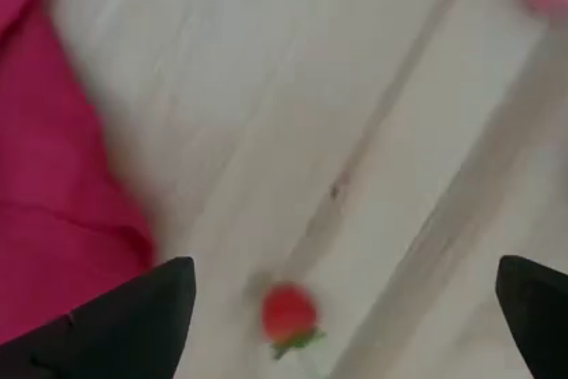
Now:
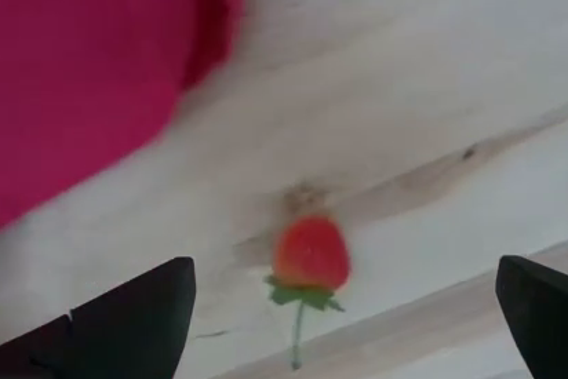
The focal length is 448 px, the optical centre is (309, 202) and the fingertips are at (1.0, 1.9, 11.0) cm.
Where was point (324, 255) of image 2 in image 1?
[294, 310]
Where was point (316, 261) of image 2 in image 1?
[286, 317]
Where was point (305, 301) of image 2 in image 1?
[296, 346]
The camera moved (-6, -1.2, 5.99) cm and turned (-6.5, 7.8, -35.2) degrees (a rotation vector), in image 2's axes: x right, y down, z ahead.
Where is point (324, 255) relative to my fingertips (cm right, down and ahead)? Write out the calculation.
Match in image 1: (294, 310)
Lens distortion: small
Without the rotation = (294, 310) rotated by (6.5, -7.8, 35.2) degrees = (192, 216)
Disparity in x = 192 - 324 = -132 px
Pixels from centre = 192 - 309 = -117 px
Depth = (focal length × move right - pixels from centre × move ahead) / disparity = (448 × (-6) - (-117) × 5.99) / (-132) = (-2688 - (-700.83)) / (-132) = -1987.17 / (-132) = 15.1 cm
Right of the camera = (x - centre x) × depth / focal length = (324 - 309) × 15.1 / 448 = 0.5 cm
Down from the camera = (y - centre y) × depth / focal length = (255 - 202) × 15.1 / 448 = 1.8 cm
Offset = (right, down, depth) - fingertips = (0.5, 1.8, 15.1) - (1.0, 1.9, 11.0) = (-0.5, -0.1, 4.1) cm
Between the fingers? no
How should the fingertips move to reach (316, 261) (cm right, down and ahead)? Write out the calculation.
Match in image 1: (286, 317)
Lens distortion: small
Without the rotation = (286, 317) rotated by (6.5, -7.8, 35.2) degrees = (181, 217)
Disparity in x = 181 - 316 = -135 px
Pixels from centre = 181 - 309 = -128 px
Depth = (focal length × move right - pixels from centre × move ahead) / disparity = (448 × (-6) - (-128) × 5.99) / (-135) = (-2688 - (-766.72)) / (-135) = -1921.28 / (-135) = 14.2 cm
Right of the camera = (x - centre x) × depth / focal length = (316 - 309) × 14.2 / 448 = 0.2 cm
Down from the camera = (y - centre y) × depth / focal length = (261 - 202) × 14.2 / 448 = 1.9 cm
Offset = (right, down, depth) - fingertips = (0.2, 1.9, 14.2) - (1.0, 1.9, 11.0) = (-0.8, 0.0, 3.2) cm
Between the fingers? no
